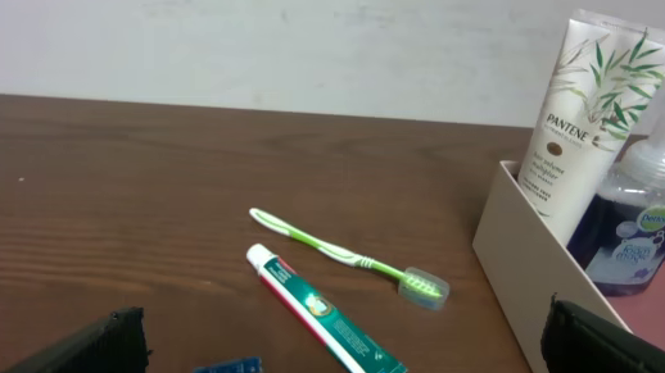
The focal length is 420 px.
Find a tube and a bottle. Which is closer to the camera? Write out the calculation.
Tube: pixel (618, 54), depth ~ 24.7 cm
Bottle: pixel (646, 204), depth ~ 29.6 cm
Depths: 24.7 < 29.6
Answer: tube
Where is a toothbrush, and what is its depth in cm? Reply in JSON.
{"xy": [424, 287], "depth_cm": 31.7}
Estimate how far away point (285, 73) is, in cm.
58.2
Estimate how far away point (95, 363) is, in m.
0.077
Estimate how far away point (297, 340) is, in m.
0.287
